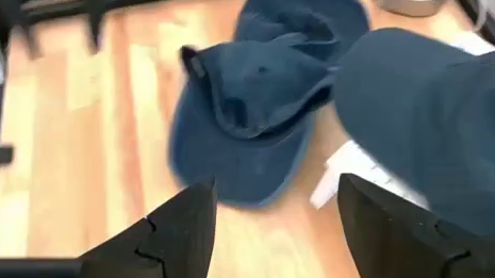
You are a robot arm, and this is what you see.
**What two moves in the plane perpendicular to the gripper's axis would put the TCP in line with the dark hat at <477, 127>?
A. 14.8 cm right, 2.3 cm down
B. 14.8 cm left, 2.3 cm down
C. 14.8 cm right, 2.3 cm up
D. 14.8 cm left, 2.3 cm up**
A

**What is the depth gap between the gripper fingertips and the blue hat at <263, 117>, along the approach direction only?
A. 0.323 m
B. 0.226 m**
A

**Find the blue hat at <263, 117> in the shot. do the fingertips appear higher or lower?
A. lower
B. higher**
A

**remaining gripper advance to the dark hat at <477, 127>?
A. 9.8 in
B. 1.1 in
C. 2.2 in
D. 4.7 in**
D

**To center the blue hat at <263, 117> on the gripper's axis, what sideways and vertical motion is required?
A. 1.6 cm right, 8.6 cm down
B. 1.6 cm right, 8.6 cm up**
A

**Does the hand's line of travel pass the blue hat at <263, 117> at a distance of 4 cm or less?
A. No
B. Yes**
A

